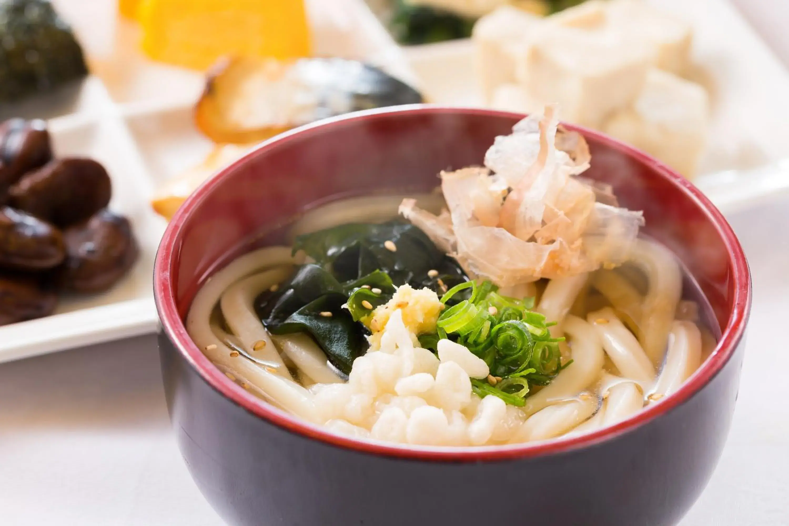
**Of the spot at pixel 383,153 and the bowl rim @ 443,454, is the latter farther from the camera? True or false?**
False

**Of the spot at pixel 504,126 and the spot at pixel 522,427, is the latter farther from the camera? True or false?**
False

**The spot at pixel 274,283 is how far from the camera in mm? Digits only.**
302

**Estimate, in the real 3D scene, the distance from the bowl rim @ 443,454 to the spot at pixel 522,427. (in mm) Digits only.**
39

